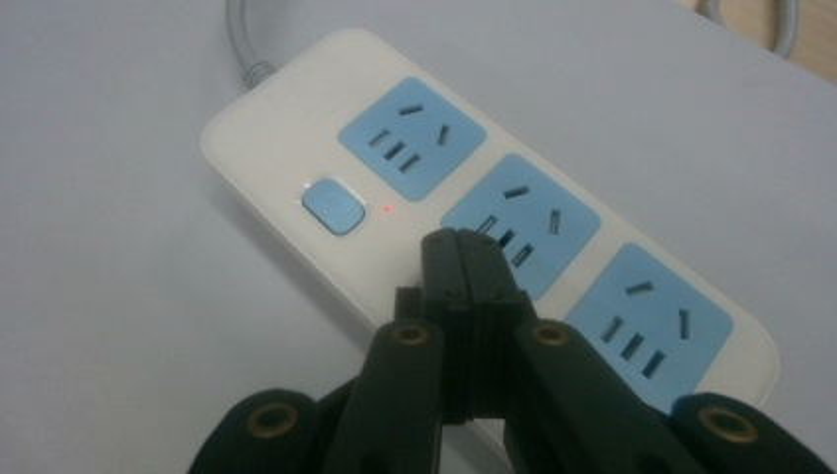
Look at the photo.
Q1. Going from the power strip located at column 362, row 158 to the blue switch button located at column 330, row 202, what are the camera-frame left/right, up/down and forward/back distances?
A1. Left 8mm / down 13mm / back 5mm

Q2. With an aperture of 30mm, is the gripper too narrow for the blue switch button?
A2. Nope

